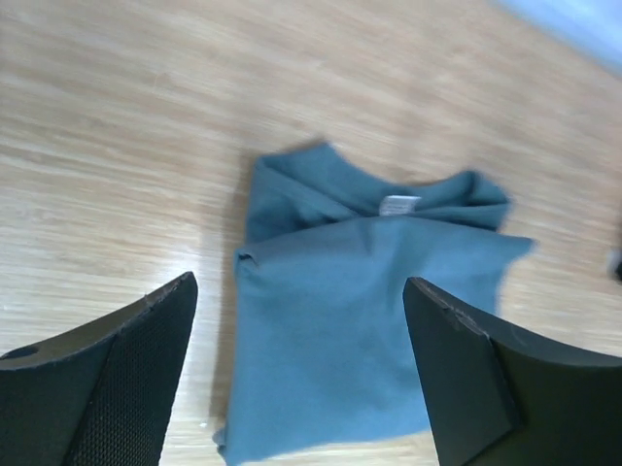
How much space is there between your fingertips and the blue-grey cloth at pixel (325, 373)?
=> It measures 14.9 cm.
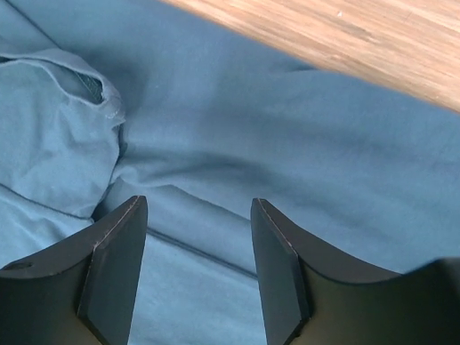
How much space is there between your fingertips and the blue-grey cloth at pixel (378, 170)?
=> It measures 12.2 cm.
